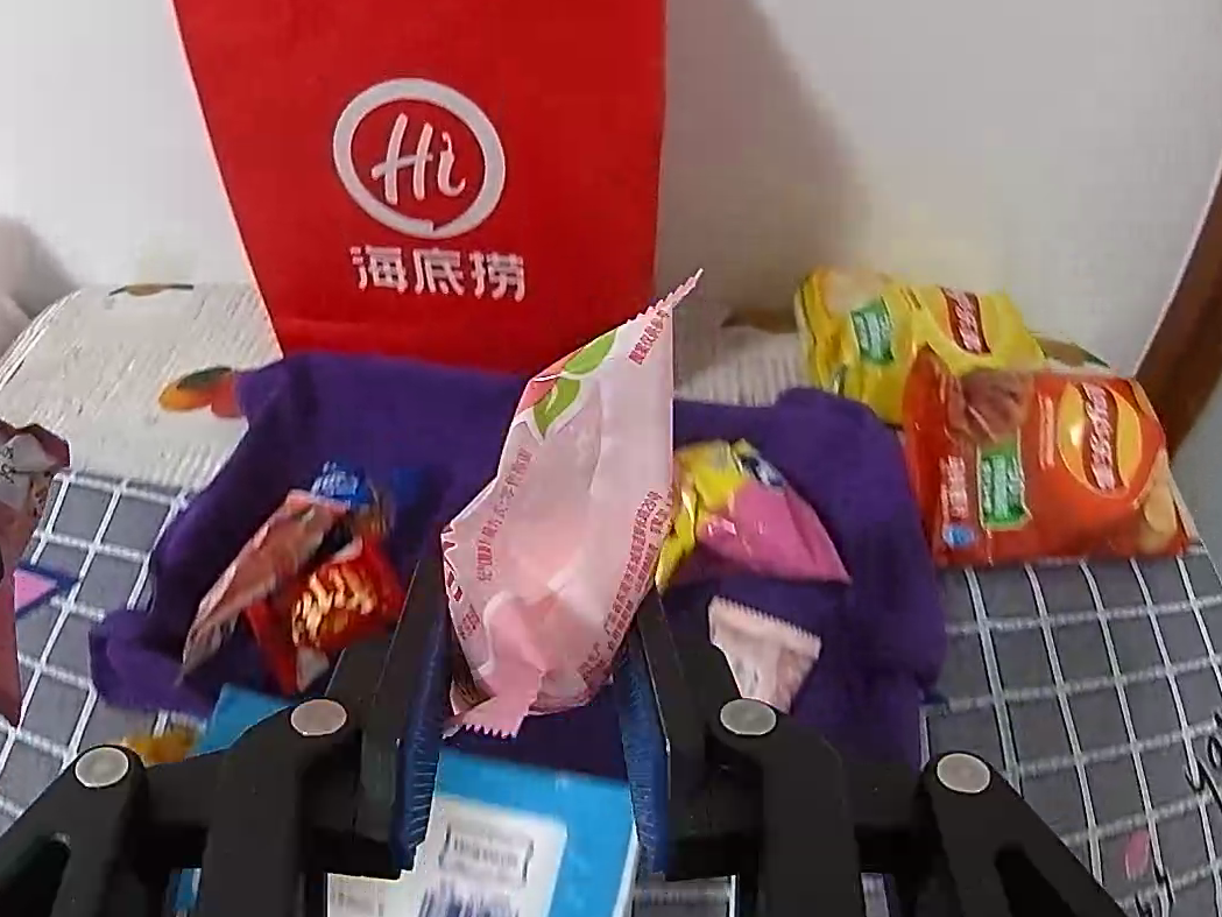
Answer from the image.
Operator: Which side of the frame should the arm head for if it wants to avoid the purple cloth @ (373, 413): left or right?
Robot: right
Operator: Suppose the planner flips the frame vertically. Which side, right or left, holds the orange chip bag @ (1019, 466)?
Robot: right
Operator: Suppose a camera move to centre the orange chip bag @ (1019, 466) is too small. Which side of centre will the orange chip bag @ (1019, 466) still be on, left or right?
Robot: right
